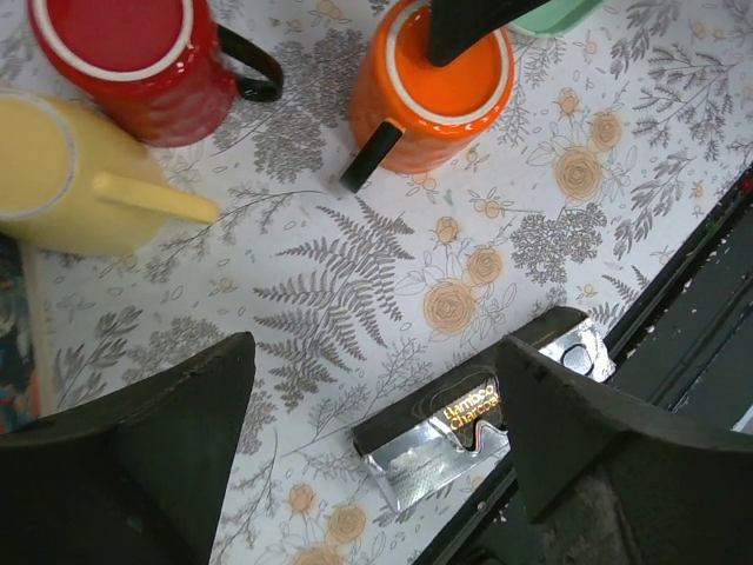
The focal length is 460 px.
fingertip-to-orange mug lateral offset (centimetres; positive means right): 2.2
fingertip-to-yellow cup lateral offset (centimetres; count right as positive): -13.2
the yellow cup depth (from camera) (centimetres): 20.7
